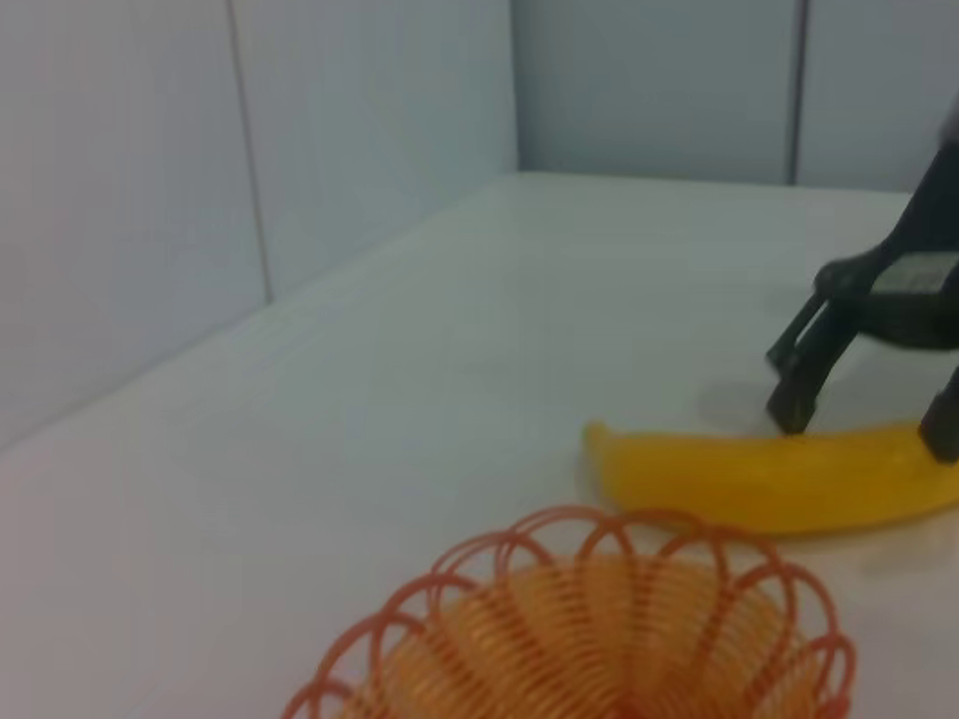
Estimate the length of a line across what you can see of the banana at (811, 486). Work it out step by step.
Real size ~ 3.9 cm
Opposite edges: (810, 435), (812, 531)
Apparent size = sqrt((812 - 810)**2 + (531 - 435)**2) = 96 px
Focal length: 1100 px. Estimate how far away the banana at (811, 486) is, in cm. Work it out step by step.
Depth = focal length * real size / apparent size = 1100 * 3.9 / 96 = 44.7 cm
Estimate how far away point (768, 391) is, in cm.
56.6
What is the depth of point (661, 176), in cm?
98.4
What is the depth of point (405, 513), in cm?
47.5
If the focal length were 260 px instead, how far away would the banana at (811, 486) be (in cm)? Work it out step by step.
Depth = focal length * real size / apparent size = 260 * 3.9 / 96 = 10.6 cm
